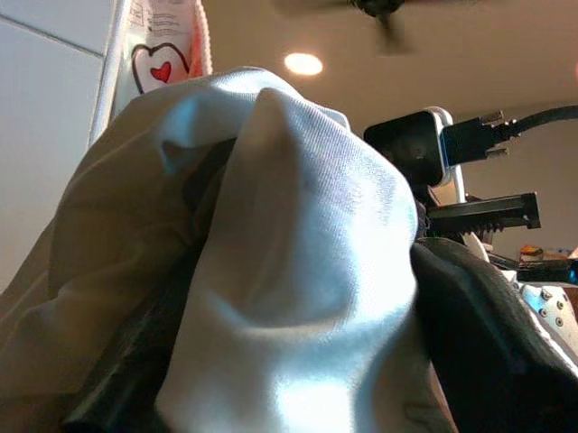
Q: How far does the point at (84, 133) lie from the point of view of this shot? Reply in plain English.
A: Along the camera's viewing axis, the point at (84, 133) is 292 millimetres out.
Q: Is the distance from the camera to the point at (172, 36) greater than the distance to the point at (15, 95)? Reply YES or NO.
A: YES
Q: Depth-wise, the point at (286, 293) or the point at (214, 187): which comes first? Reply in plain English.
A: Of the point at (214, 187) and the point at (286, 293), the one nearer the lens is the point at (286, 293).
Q: At what distance from the camera does the point at (69, 362) appear? Reply in plain English.
A: Along the camera's viewing axis, the point at (69, 362) is 75 millimetres out.
